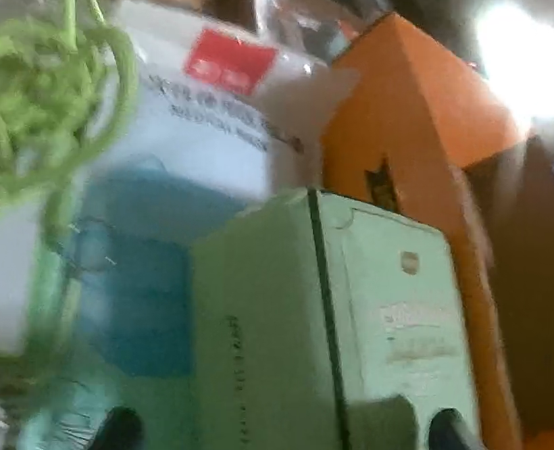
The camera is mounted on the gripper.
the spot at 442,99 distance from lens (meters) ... 0.32
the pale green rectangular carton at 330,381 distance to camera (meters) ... 0.10
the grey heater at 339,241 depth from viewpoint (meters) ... Grey heater not found
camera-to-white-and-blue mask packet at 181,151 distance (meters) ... 0.19
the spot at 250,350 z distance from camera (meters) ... 0.12
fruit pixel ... Not in view
